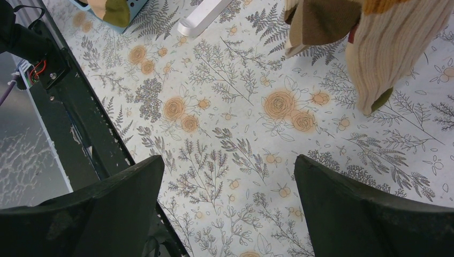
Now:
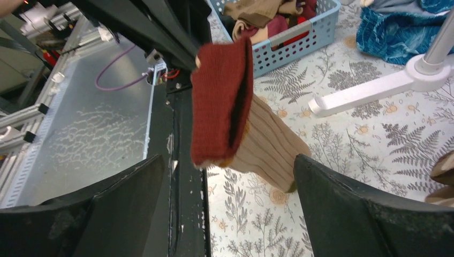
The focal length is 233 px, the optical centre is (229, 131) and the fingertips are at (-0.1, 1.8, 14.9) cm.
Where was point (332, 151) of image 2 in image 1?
[216, 62]
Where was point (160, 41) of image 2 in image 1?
out of view
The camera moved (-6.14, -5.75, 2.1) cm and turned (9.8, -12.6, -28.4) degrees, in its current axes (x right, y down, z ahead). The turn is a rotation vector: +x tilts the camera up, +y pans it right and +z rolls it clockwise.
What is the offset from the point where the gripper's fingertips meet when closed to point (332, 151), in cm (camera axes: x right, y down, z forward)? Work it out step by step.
Match in image 1: (216, 62)
Lens distortion: small
Without the rotation = (216, 62) rotated by (-9.8, 12.6, 28.4) degrees = (290, 116)
Parallax in x = 290 - 332 = -42 px
Pixels from centre = 290 - 229 = 61 px
Depth = (focal length * move right - pixels from centre * move ahead) / parallax = (233 * (-6.14) - 61 * 2.1) / (-42) = (-1430.62 - 128.1) / (-42) = -1558.72 / (-42) = 37.1 cm
Right of the camera ≈ 16.6 cm
Down from the camera ≈ 3.2 cm
Offset = (right, down, depth) - fingertips = (16.6, 3.2, 37.1) - (-0.1, 1.8, 14.9) = (16.7, 1.4, 22.2) cm
Between the fingers? no
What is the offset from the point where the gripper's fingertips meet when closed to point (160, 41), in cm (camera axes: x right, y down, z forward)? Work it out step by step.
Match in image 1: out of view, so can't triangulate
Depth ≈ 16.3 cm
Right of the camera = (x - centre x) * depth / focal length = (160 - 229) * 16.3 / 233 = -4.8 cm
Down from the camera = (y - centre y) * depth / focal length = (41 - 131) * 16.3 / 233 = -6.3 cm
Offset = (right, down, depth) - fingertips = (-4.8, -6.3, 16.3) - (-0.1, 1.8, 14.9) = (-4.7, -8.1, 1.4) cm
Between the fingers? no
